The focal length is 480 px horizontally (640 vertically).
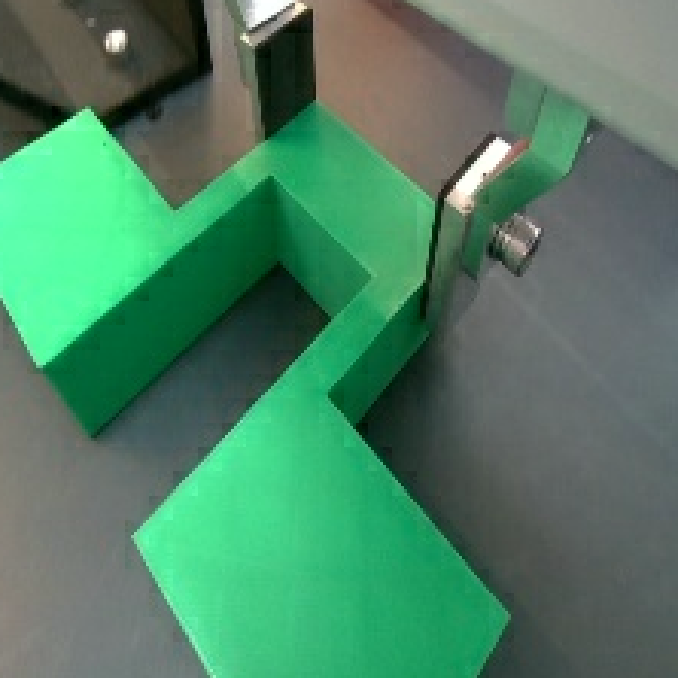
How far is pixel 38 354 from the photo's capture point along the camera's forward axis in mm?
120

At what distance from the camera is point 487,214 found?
0.363 ft

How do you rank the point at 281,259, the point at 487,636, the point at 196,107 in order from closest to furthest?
the point at 487,636 < the point at 281,259 < the point at 196,107

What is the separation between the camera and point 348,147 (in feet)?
0.51

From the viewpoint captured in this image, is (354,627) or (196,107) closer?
(354,627)

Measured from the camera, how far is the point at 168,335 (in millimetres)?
147

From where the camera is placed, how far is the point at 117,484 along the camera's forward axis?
13.0 cm

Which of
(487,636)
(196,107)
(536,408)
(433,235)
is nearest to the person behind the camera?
(487,636)

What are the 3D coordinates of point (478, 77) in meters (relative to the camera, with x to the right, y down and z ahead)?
(0.063, -0.088, 0.211)

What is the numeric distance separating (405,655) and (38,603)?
0.09 meters

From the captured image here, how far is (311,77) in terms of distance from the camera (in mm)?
158

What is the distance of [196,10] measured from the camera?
18.8 cm

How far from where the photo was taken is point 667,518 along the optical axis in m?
0.13

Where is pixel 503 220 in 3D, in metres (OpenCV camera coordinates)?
(0.039, -0.021, 0.112)

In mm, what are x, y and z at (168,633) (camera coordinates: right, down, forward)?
(-41, 54, 115)

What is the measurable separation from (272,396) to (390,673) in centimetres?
5.2

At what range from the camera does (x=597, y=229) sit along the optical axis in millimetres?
174

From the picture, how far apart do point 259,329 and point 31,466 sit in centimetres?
7.1

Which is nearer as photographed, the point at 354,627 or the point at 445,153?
the point at 354,627

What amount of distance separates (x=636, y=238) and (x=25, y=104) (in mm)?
223

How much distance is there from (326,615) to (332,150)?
4.16 inches

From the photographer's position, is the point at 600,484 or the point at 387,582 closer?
the point at 387,582
